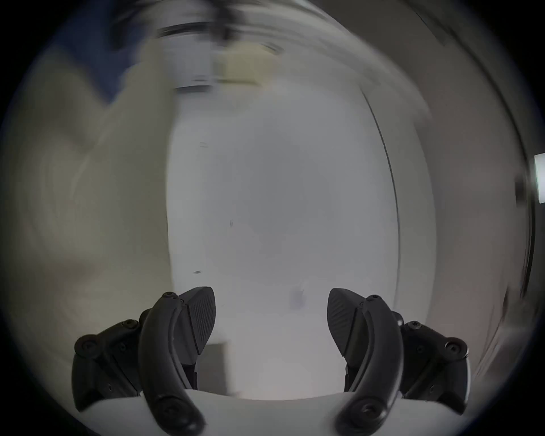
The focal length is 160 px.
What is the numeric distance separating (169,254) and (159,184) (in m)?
0.497

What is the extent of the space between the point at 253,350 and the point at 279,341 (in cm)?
25.5

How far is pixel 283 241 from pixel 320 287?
2.001 feet

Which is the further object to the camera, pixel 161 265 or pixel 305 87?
pixel 305 87

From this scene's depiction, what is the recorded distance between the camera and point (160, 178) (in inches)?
31.63

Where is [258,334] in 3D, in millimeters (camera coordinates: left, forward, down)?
(120, 1159, 1008)

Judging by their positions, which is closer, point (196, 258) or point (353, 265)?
point (196, 258)

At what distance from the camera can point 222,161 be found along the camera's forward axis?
3.818 ft

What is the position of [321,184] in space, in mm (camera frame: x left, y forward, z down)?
(-467, 1489, -322)

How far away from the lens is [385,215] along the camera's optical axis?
161.4 centimetres

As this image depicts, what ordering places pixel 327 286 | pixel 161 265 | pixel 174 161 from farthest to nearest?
pixel 327 286 → pixel 174 161 → pixel 161 265

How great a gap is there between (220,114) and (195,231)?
0.998 meters

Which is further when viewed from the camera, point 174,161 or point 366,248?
point 366,248

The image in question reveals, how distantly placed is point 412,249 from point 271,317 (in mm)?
1559

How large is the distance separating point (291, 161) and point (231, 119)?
25.77 inches

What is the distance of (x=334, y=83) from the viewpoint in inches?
63.48

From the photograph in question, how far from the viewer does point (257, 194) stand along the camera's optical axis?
1257mm

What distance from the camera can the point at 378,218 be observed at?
1.597 metres

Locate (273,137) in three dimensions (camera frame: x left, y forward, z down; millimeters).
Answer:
(-8, 1342, -727)

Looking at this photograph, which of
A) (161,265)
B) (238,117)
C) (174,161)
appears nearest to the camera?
(161,265)

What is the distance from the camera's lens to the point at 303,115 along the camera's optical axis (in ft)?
4.895

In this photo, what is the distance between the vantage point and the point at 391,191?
1541mm

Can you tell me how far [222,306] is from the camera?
1086mm
